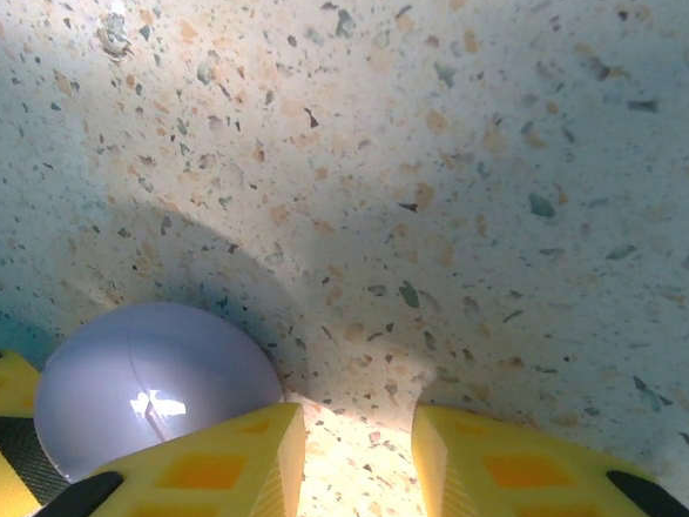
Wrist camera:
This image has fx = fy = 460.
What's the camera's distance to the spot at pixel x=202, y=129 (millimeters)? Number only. 86
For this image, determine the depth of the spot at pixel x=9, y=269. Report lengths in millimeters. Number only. 131
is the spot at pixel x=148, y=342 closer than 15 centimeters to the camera Yes.
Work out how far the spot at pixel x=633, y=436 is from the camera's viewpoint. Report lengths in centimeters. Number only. 7.4
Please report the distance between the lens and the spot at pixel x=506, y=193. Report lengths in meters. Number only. 0.068
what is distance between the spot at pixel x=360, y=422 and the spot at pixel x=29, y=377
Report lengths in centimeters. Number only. 8.4
